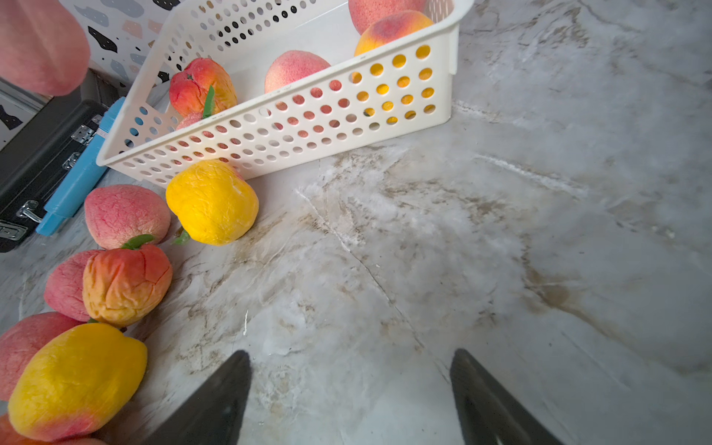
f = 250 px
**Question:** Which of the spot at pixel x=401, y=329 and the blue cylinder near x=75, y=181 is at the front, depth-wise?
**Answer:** The spot at pixel x=401, y=329.

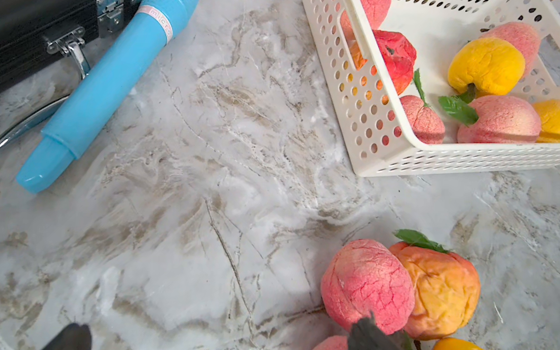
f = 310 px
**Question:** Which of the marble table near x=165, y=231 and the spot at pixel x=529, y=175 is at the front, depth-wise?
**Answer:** The marble table near x=165, y=231.

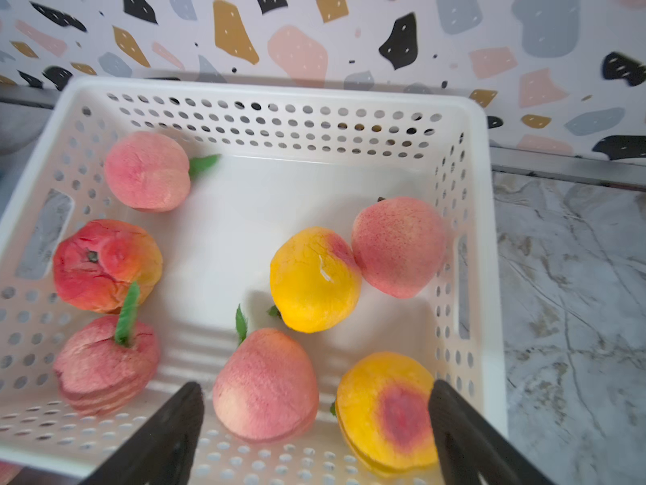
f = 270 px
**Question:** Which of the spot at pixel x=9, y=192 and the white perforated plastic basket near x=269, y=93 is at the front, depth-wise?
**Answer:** The white perforated plastic basket near x=269, y=93.

